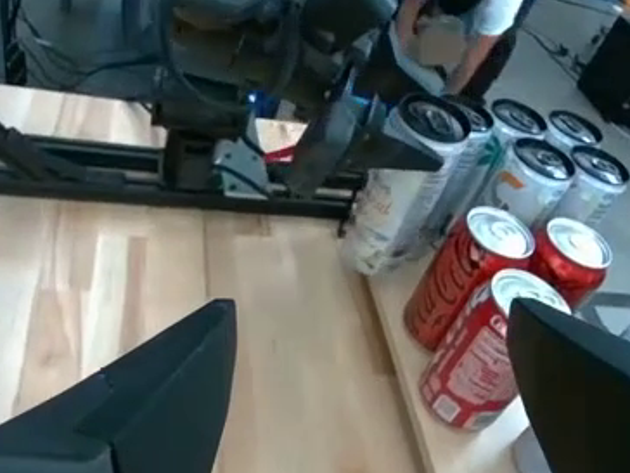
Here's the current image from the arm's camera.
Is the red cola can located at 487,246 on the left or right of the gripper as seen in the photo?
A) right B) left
A

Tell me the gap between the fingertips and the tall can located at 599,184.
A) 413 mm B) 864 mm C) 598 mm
A

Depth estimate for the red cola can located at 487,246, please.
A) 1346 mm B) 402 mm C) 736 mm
B

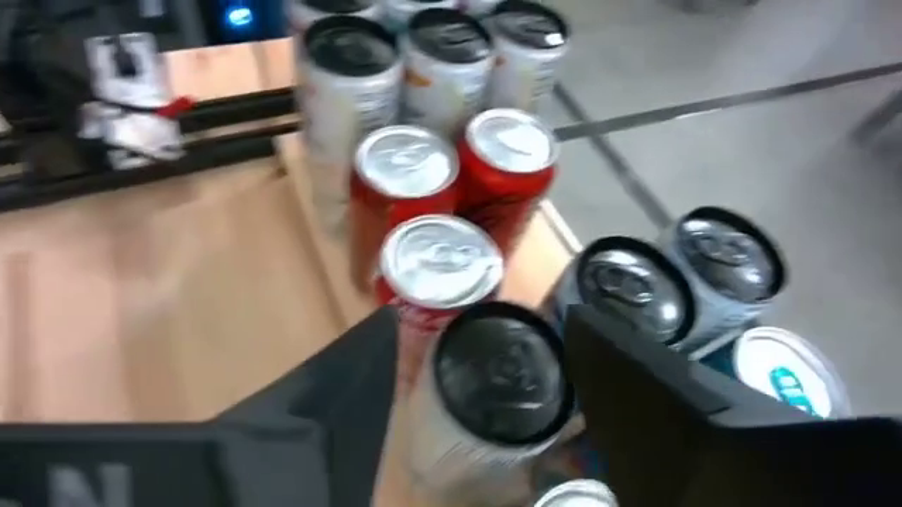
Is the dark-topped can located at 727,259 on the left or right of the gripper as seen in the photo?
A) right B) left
A

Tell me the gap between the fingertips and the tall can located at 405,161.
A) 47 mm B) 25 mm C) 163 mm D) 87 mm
C

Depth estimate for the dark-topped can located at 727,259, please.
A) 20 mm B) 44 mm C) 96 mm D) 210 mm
D

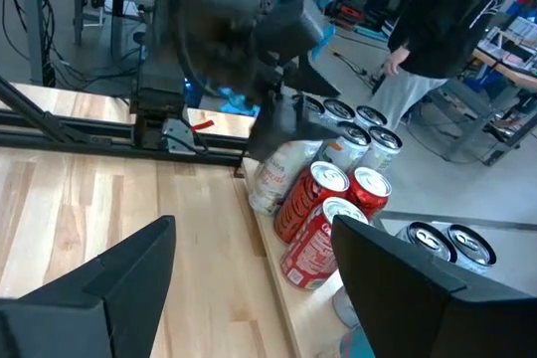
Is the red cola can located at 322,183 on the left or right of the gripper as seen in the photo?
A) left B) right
B

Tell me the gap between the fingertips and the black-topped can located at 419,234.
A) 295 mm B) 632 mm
A

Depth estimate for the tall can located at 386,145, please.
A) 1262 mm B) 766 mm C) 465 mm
C

